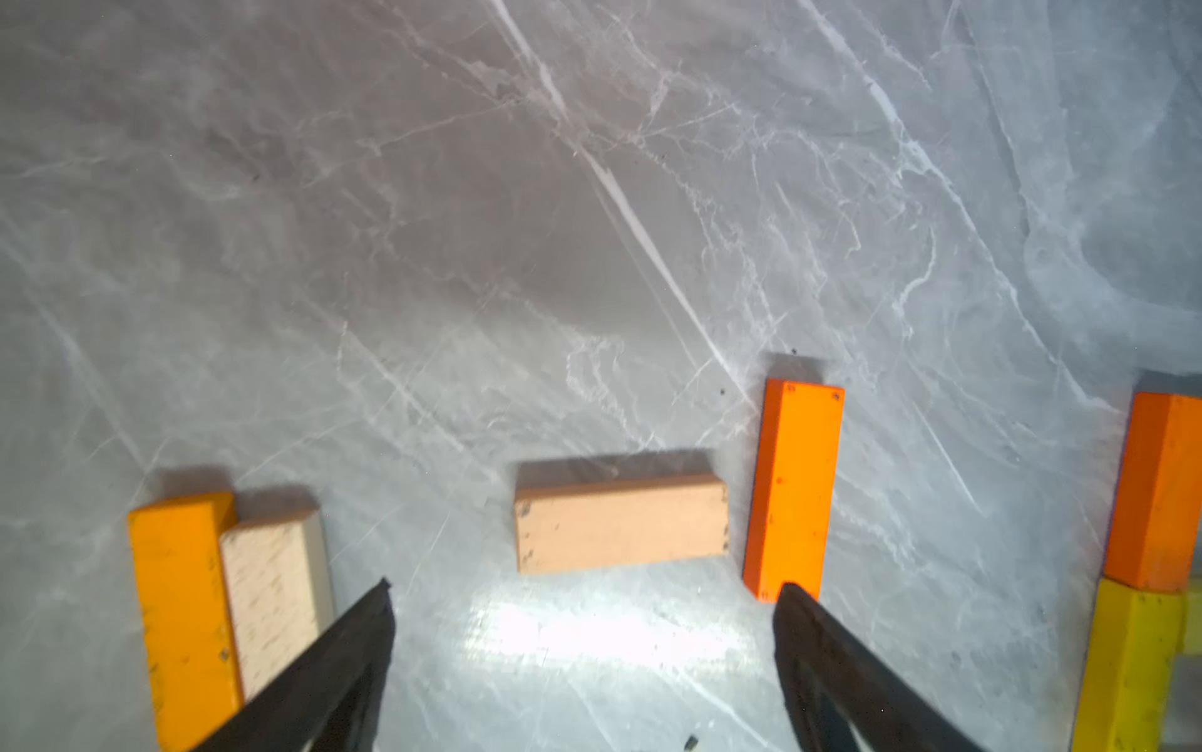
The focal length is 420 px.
The distance from the camera to the orange block at 803,408 comes out to eighteen centimetres.
Physically, the tan plank at 590,526 is about nine centimetres in length.
